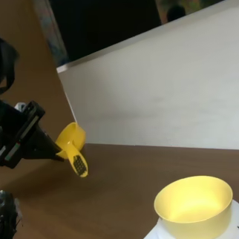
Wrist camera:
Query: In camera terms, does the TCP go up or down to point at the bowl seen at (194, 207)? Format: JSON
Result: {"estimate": "down"}
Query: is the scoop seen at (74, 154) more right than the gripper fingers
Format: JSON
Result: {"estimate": false}
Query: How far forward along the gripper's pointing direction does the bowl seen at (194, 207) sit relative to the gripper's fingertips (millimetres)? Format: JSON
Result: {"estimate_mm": 237}
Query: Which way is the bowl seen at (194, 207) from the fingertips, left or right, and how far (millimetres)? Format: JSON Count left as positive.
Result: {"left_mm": -102}
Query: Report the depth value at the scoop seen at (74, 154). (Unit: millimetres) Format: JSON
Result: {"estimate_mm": 364}
